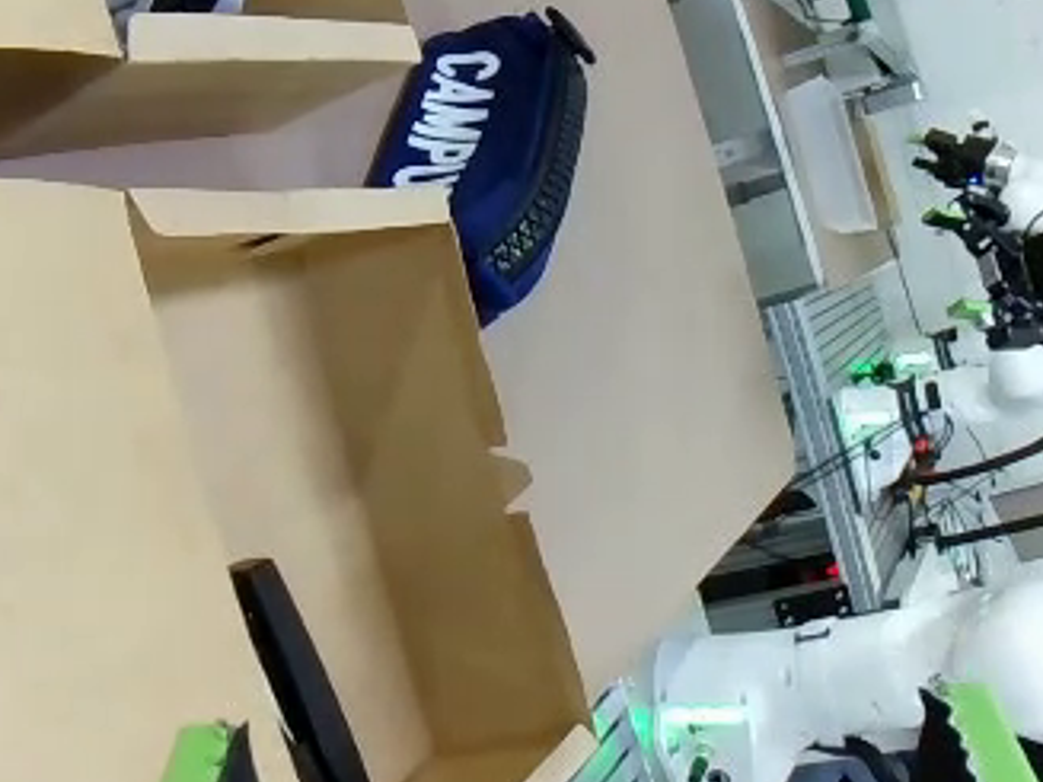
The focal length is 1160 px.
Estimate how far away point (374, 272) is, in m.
0.481
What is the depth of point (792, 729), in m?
1.025
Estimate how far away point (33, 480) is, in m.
0.236
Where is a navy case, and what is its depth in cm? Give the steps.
Pixel: (489, 148)
Edges: (386, 125), (571, 184)
Size in the image = √((571 − 386)² + (184 − 125)²) = 194 px
Real size ≈ 10.8 cm
Depth = focal length × real size / size in the image = 1160 × 10.8 / 194 = 64.6 cm
